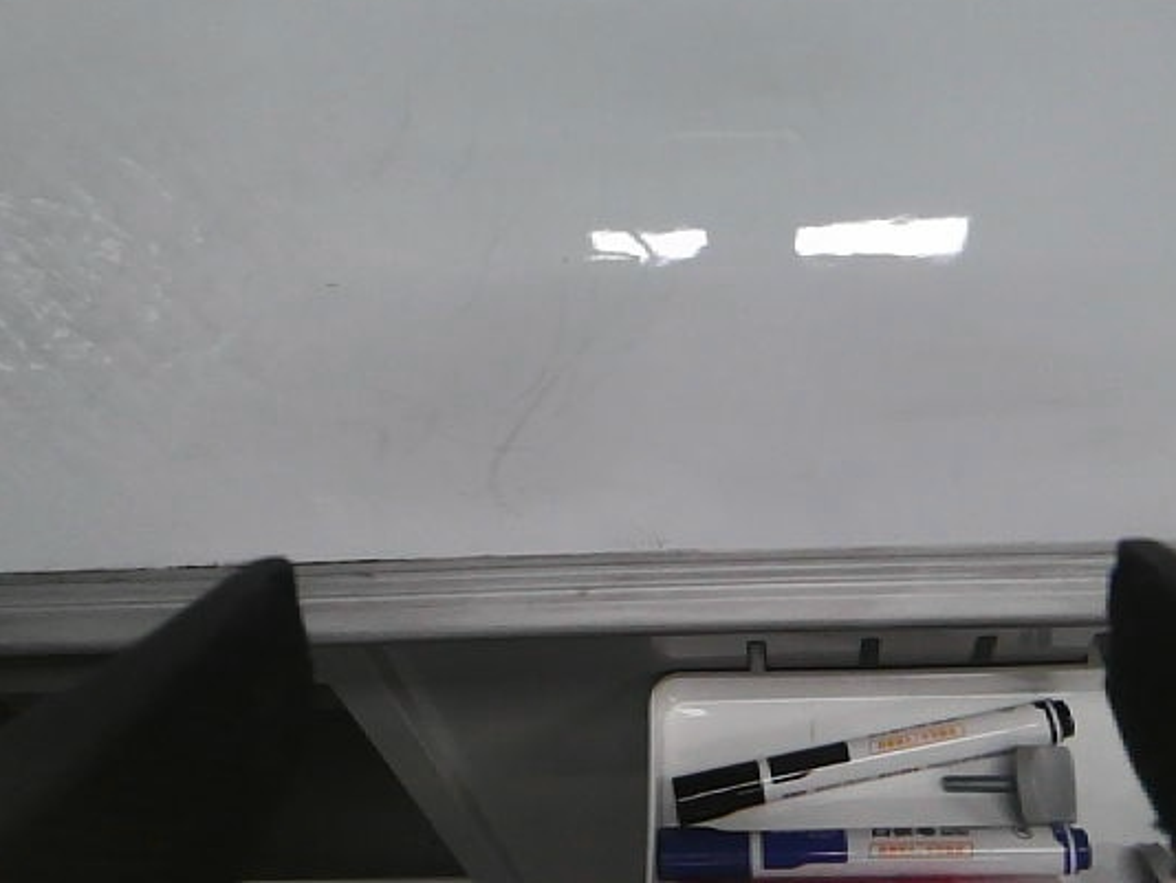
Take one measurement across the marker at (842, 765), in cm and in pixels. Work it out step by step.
True size ~ 14.2 cm
Endpoints: (676, 802), (1070, 715)
Size in the image = sqrt((1070 - 676)**2 + (802 - 715)**2) = 403 px
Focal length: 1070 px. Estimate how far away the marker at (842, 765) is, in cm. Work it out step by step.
Distance from the camera = focal length * true size / size in the image = 1070 * 14.2 / 403 = 37.7 cm
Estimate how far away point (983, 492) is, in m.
0.259
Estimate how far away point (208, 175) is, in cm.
25.3
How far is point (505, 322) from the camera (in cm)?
25.6
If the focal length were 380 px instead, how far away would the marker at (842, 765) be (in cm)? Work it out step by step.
Distance from the camera = focal length * true size / size in the image = 380 * 14.2 / 403 = 13.4 cm
